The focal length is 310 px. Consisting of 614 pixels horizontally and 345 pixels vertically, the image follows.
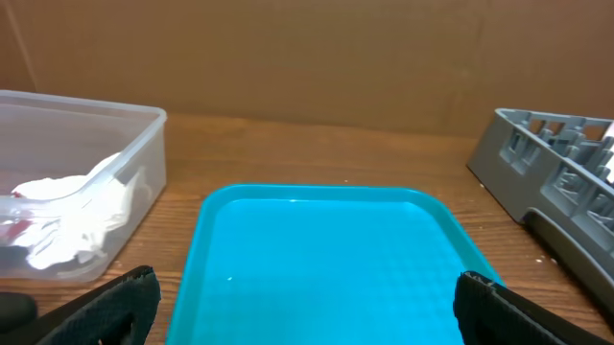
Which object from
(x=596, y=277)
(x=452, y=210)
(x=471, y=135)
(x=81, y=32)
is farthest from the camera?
(x=471, y=135)

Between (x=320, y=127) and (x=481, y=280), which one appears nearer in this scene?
(x=481, y=280)

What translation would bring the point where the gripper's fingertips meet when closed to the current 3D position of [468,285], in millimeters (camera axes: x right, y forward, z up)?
(47, -6, 2)

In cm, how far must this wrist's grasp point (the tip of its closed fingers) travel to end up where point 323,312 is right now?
19.8

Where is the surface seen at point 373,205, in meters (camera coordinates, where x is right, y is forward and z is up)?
(0.086, 0.414, -0.042)

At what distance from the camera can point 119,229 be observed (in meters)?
0.30

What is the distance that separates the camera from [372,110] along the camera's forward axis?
619mm

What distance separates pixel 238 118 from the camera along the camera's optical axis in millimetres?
608

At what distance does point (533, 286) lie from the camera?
0.33 meters

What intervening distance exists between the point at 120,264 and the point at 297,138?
0.35 m

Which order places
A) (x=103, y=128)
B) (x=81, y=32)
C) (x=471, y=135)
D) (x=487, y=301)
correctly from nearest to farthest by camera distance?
(x=487, y=301)
(x=103, y=128)
(x=81, y=32)
(x=471, y=135)

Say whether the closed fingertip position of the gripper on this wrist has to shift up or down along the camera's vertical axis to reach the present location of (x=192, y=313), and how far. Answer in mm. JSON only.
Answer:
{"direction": "down", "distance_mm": 80}

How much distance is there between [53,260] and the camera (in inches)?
10.23

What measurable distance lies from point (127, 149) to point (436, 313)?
1.055 feet

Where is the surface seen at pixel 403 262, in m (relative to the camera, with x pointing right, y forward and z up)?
(0.102, 0.334, -0.095)

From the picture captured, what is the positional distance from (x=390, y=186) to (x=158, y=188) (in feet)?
1.03

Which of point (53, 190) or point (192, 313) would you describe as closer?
point (192, 313)

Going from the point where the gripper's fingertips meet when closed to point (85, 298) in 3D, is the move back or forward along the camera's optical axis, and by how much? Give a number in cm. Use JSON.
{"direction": "back", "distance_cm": 2.5}

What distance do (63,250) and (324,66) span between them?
1.536 feet

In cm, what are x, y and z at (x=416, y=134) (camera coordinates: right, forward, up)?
(22.3, 64.1, 8.0)

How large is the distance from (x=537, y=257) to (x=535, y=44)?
1.376 ft

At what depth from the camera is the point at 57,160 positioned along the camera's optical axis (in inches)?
15.73

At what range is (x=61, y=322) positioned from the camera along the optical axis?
0.06 meters

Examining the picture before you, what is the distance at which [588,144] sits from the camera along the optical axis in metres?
0.50

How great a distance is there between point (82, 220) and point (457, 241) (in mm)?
375

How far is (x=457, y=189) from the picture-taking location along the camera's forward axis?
477 mm
